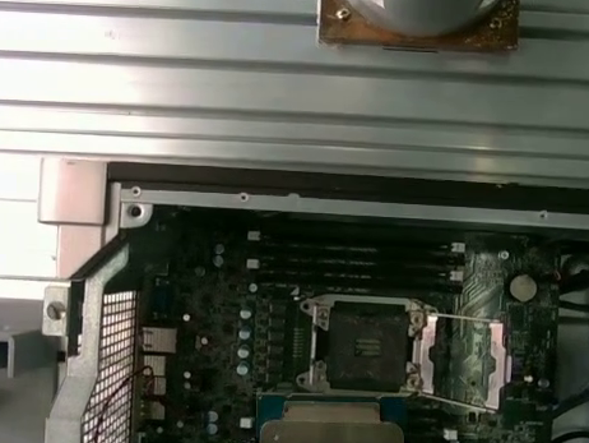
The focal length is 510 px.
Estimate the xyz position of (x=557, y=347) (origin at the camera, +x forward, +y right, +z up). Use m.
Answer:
(0.383, 0.205, -0.098)

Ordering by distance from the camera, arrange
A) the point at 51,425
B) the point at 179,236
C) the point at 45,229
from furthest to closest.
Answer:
the point at 45,229
the point at 179,236
the point at 51,425

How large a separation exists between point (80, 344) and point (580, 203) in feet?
0.808

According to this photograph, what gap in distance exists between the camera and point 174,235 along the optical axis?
0.340m

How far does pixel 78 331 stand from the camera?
24.6 centimetres

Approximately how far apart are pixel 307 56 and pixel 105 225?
9.71 inches

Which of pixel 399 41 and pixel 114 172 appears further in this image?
pixel 399 41

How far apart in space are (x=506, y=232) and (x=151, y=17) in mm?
329

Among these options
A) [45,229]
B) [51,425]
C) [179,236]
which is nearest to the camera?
[51,425]

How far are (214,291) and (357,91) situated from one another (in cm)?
19.5

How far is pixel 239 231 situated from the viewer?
373mm

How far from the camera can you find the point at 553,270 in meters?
0.375

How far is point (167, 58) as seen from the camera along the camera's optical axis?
1.374ft

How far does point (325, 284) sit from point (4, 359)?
0.248m

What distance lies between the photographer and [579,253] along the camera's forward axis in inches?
15.41

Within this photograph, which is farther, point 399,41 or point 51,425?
point 399,41

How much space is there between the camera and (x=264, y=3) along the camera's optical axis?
42.2 cm

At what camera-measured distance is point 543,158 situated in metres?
0.408

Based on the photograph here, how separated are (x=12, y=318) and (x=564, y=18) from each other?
0.504 metres

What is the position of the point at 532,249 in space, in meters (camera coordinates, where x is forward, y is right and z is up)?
(0.377, 0.179, -0.021)

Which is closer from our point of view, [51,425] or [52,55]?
[51,425]

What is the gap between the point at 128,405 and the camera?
1.075 feet

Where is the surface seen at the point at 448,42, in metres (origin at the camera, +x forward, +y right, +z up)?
(0.408, 0.121, 0.140)
